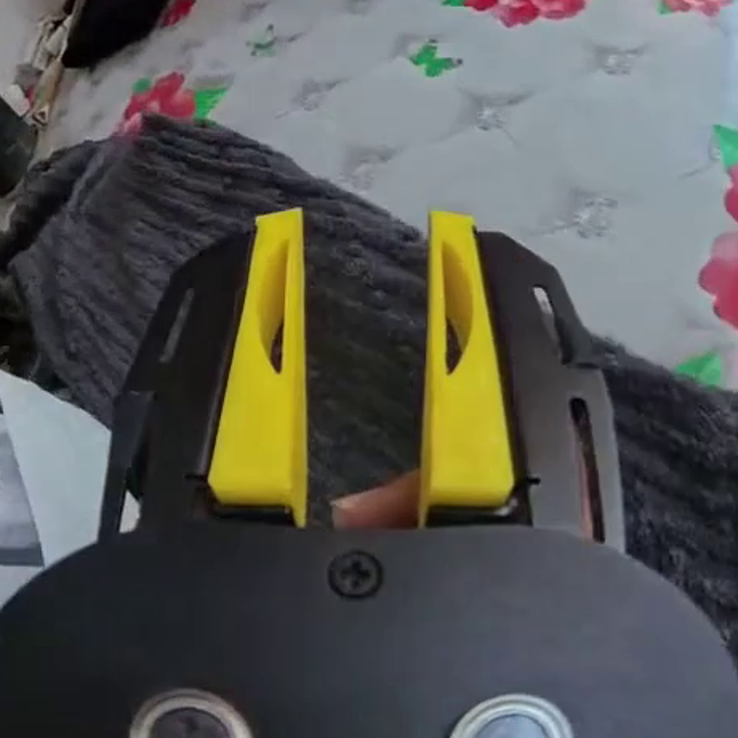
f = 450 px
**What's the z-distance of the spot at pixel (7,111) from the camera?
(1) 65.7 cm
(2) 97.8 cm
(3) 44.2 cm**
1

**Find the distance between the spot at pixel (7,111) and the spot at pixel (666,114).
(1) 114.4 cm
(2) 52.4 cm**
1

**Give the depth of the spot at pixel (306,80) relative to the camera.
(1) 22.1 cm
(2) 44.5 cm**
2

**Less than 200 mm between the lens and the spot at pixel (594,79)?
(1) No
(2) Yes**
1

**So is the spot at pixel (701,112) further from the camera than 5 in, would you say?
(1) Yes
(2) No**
1

